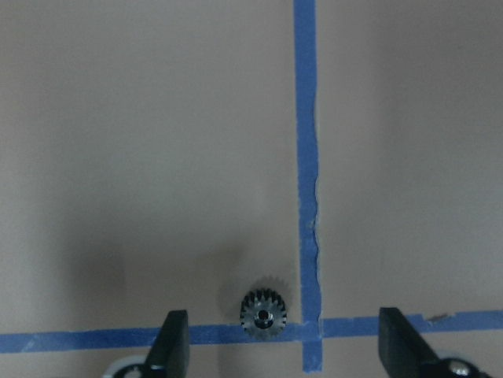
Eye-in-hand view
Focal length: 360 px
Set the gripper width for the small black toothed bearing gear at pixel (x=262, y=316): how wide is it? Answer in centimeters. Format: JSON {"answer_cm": 2}
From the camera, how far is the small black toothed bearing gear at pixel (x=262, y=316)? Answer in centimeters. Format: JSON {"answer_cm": 17}
